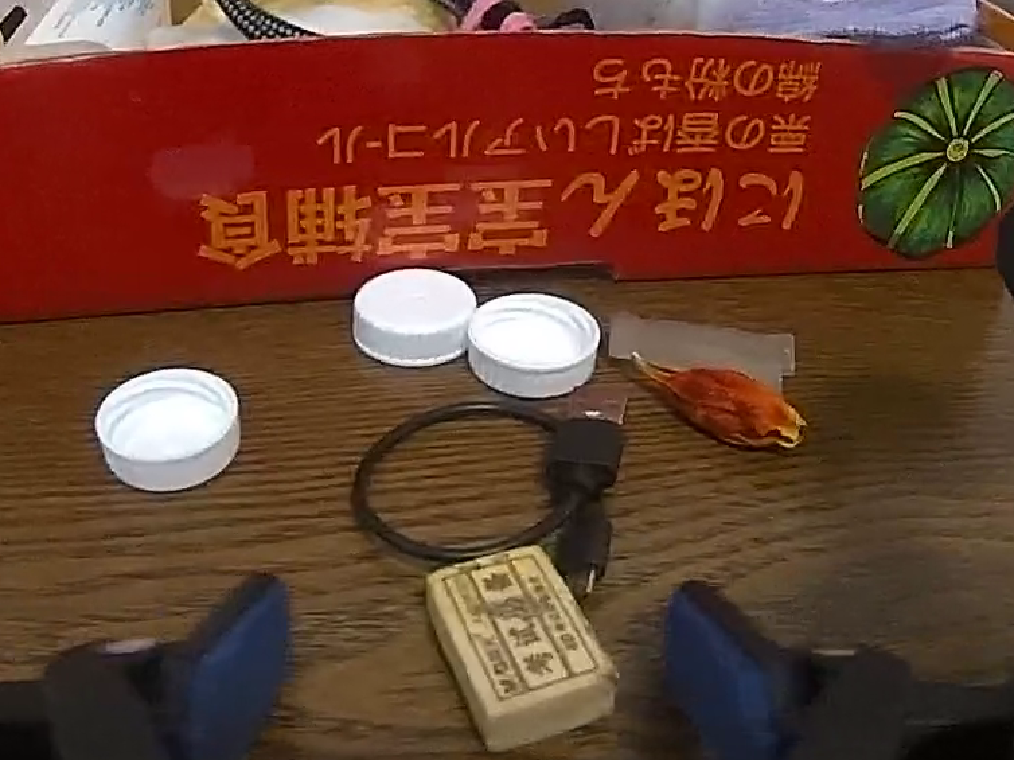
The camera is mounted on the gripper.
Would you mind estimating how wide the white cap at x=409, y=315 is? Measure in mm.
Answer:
27 mm
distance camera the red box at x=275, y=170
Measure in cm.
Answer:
22.5 cm
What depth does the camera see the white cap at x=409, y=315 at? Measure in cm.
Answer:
23.1 cm
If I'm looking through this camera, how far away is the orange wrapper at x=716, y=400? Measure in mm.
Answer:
210 mm
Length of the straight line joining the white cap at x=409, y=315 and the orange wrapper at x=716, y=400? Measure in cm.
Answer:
7.2 cm
